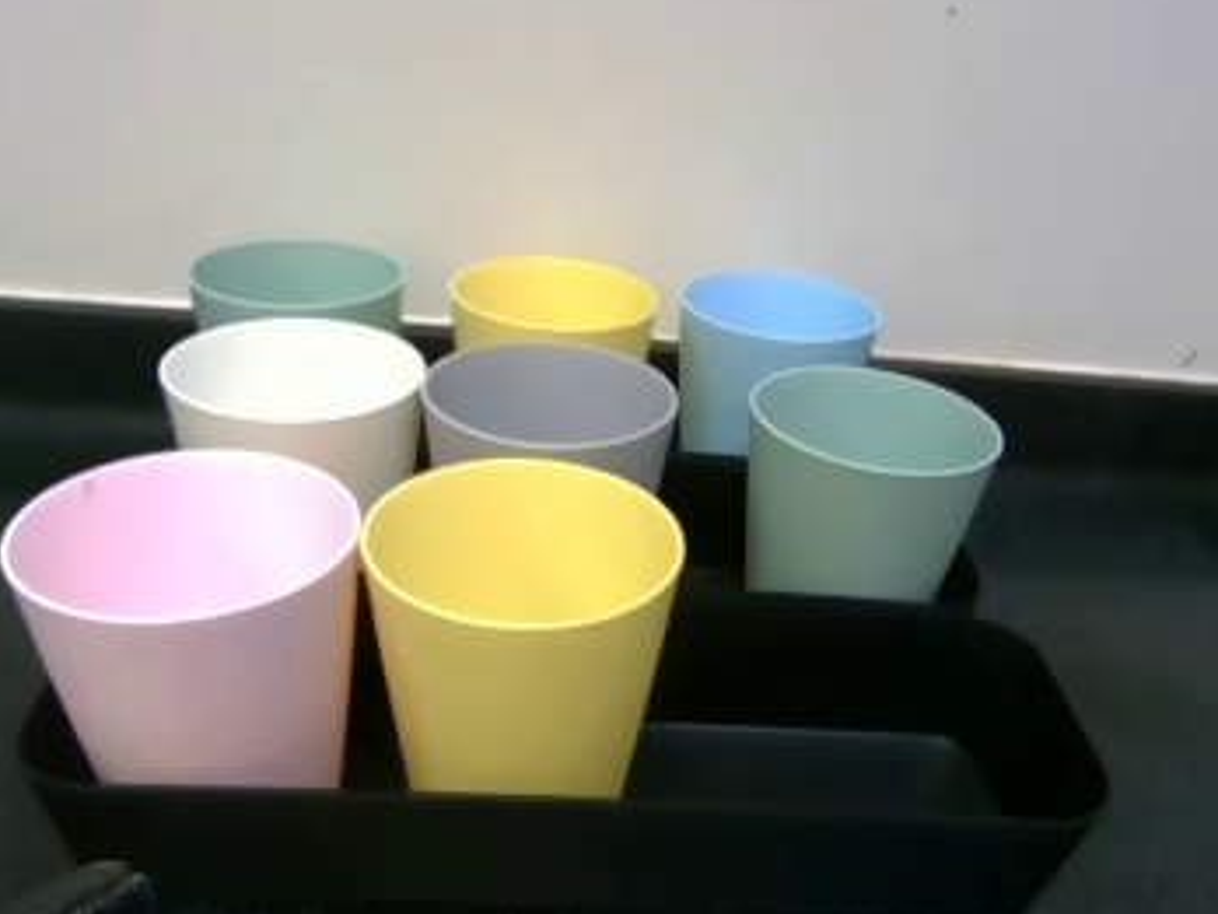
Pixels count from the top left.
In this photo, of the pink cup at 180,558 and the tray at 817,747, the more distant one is the tray.
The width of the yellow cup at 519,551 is 6.2 centimetres.
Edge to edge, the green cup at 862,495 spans 6.7 centimetres.
